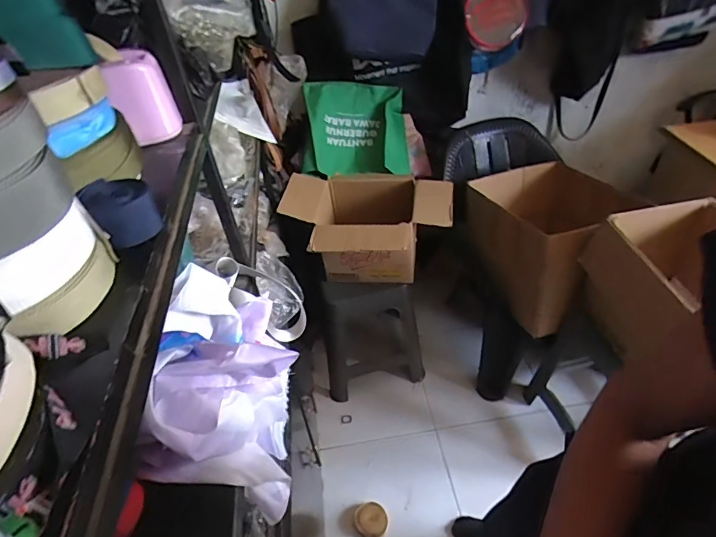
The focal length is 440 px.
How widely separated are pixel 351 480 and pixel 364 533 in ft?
0.502

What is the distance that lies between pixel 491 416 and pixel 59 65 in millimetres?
1456

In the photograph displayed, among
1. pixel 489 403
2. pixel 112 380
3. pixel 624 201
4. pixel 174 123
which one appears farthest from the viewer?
pixel 489 403

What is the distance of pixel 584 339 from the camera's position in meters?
1.375

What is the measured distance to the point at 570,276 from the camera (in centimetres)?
115.3

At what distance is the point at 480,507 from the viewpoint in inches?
50.77

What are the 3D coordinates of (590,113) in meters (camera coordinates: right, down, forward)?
(0.991, -0.659, 1.895)

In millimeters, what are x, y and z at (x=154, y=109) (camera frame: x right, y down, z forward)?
(-235, -183, 512)

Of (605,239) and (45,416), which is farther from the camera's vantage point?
(605,239)

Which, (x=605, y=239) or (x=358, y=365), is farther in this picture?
(x=358, y=365)

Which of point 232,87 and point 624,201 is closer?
point 232,87

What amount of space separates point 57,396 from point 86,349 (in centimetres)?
4.2

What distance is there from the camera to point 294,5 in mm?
1349

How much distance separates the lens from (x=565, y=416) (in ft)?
4.739

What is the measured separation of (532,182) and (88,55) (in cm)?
131.5

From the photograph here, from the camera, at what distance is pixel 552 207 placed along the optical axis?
1.385m

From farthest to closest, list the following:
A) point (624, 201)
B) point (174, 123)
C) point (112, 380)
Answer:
point (624, 201)
point (174, 123)
point (112, 380)

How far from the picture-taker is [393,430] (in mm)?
1475

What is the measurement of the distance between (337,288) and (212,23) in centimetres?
80.5

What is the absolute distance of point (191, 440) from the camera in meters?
0.445

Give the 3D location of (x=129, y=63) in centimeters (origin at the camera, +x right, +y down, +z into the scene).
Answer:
(-24.5, -22.0, 47.7)

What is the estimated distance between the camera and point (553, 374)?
4.873 feet

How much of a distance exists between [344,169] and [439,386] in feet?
2.702
